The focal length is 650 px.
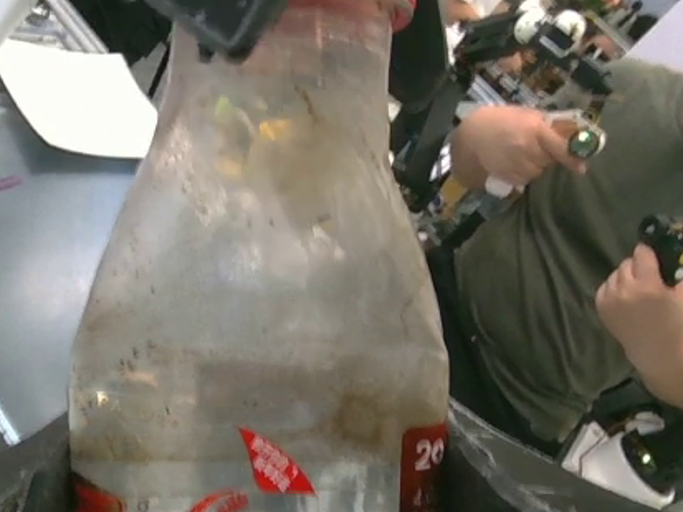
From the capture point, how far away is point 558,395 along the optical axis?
96.5 centimetres

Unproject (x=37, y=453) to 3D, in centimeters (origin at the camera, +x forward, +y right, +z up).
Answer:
(9.2, -4.6, -3.0)

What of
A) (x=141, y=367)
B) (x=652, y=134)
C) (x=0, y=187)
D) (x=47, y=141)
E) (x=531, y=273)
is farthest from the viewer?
(x=531, y=273)

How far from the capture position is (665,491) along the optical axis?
870 mm

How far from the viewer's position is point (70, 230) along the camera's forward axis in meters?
0.680

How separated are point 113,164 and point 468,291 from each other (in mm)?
560

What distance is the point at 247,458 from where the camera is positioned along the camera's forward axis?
0.097 metres

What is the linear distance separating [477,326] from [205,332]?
0.953 metres

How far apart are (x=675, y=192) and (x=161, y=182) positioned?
0.859 meters

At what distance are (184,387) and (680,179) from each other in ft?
2.853

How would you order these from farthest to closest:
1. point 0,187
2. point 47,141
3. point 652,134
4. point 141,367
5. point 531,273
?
point 531,273 → point 652,134 → point 47,141 → point 0,187 → point 141,367

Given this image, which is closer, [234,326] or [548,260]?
[234,326]

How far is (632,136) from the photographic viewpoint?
88.4 centimetres

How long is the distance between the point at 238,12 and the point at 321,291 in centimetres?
4.3

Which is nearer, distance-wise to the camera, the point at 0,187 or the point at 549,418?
the point at 0,187

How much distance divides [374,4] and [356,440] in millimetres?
71

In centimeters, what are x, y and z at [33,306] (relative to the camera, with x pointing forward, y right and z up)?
(58.3, -29.1, -4.7)

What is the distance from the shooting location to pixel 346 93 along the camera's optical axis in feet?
0.361

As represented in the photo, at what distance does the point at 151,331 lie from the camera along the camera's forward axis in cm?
9.8

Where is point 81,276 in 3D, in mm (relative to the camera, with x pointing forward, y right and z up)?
(646, -269, -21)

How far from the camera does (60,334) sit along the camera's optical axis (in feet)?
1.903

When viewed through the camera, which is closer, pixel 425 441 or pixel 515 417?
pixel 425 441

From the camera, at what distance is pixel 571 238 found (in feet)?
3.000
